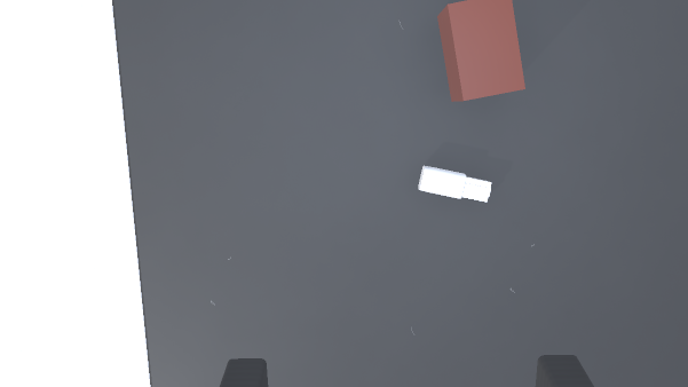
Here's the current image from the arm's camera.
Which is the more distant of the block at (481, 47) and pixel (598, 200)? pixel (598, 200)
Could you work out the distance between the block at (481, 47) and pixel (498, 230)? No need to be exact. approximately 113 mm
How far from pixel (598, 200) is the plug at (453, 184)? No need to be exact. approximately 88 mm
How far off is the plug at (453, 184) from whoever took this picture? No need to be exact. approximately 358 mm
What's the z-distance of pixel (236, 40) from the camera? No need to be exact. approximately 362 mm
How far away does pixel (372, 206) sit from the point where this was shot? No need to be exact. approximately 373 mm
